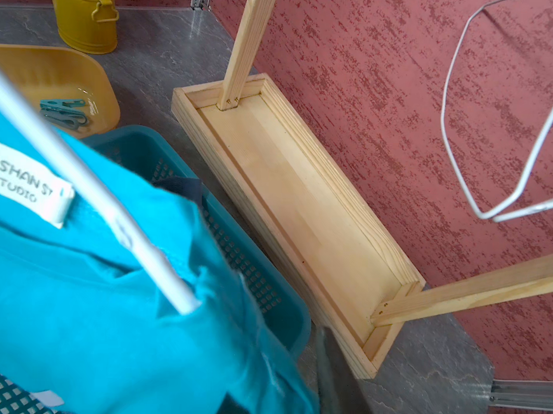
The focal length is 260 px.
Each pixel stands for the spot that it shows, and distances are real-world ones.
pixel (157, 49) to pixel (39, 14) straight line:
20.0 centimetres.
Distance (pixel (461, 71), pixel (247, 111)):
41.8 centimetres.
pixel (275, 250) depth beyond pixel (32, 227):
32.1 centimetres.
